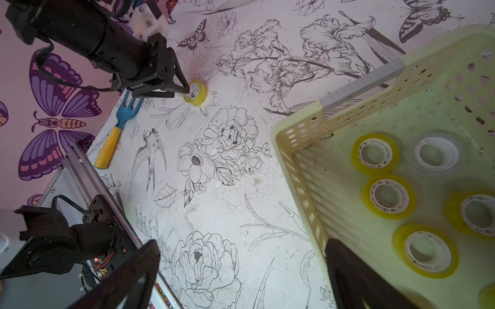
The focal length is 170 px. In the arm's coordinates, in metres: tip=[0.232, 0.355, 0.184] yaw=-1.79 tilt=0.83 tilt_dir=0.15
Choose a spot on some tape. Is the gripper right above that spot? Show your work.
Tape: pixel (199, 96)
Going straight down, the gripper lands at: (289, 225)
Gap right in the picture ~ -0.159 m
Gap up in the picture ~ 0.223 m
Picture right, in the arm's axes = (cos(yaw), sin(yaw)) = (cos(-1.79), sin(-1.79)) = (-0.217, -0.976)
Picture up, in the arm's axes = (-sin(yaw), cos(yaw)) = (0.976, -0.217)
Move = gap right * picture right + gap up * picture up = -0.159 * (-0.217, -0.976) + 0.223 * (0.976, -0.217) = (0.252, 0.107) m
New position = tip + move = (0.232, 0.355) + (0.252, 0.107) = (0.484, 0.462) m
Length of the move = sqrt(0.252**2 + 0.107**2) = 0.274 m
Lined up (within 0.02 m)? 0.274 >= 0.02, so no
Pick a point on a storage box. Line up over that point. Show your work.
Storage box: pixel (302, 128)
Going straight down, the gripper lands at: (289, 225)
Gap right in the picture ~ 0.032 m
Gap up in the picture ~ 0.109 m
Picture right, in the arm's axes = (cos(yaw), sin(yaw)) = (cos(-1.79), sin(-1.79)) = (-0.217, -0.976)
Picture up, in the arm's axes = (-sin(yaw), cos(yaw)) = (0.976, -0.217)
Move = gap right * picture right + gap up * picture up = 0.032 * (-0.217, -0.976) + 0.109 * (0.976, -0.217) = (0.099, -0.055) m
New position = tip + move = (0.232, 0.355) + (0.099, -0.055) = (0.331, 0.300) m
Length of the move = sqrt(0.099**2 + (-0.055)**2) = 0.113 m
Lined up to begin with (within 0.02 m)? 0.113 >= 0.02, so no
